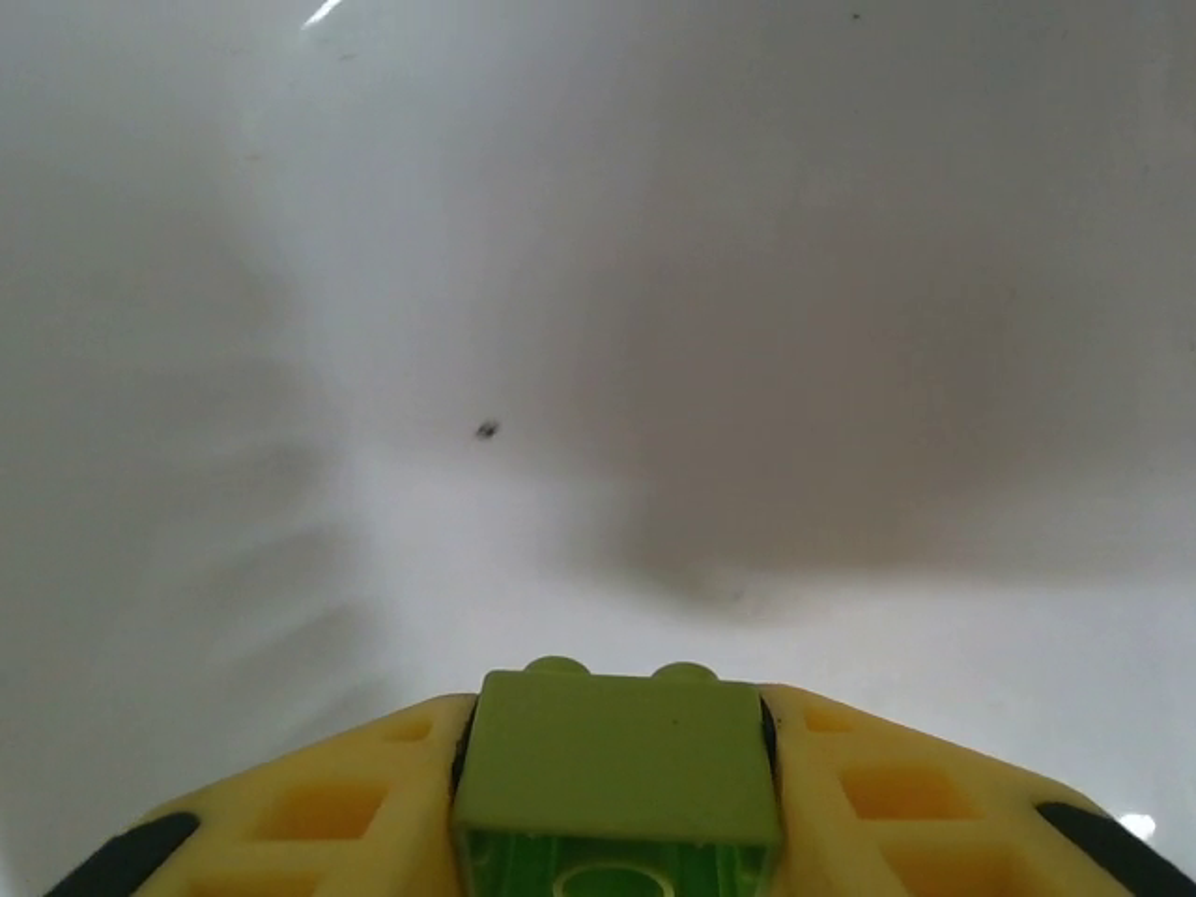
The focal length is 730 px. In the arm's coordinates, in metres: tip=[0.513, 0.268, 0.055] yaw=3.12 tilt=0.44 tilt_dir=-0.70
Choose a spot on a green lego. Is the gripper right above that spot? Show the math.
Green lego: at (608, 785)
Where the gripper would land: (612, 726)
Offset right in the image ≈ 0.007 m
Offset up in the image ≈ 0.006 m (as if seen from straight overhead; perspective puts the point's pixel below the landing spot)
Image right, in the arm's axes = (cos(yaw), sin(yaw)) = (cos(3.12), sin(3.12)) = (-1.000, 0.022)
Image up, in the arm's axes = (-sin(yaw), cos(yaw)) = (-0.022, -1.000)
Move = offset right × image right + offset up × image up = 0.007 × (-1.000, 0.022) + 0.006 × (-0.022, -1.000) = (-0.007, -0.006) m
Target = tip + move = (0.513, 0.268) + (-0.007, -0.006) = (0.506, 0.262) m
Length of the move = √((-0.007)² + (-0.006)²) = 0.009 m
Lined up (within 0.02 m)? 0.009 < 0.02, so yes
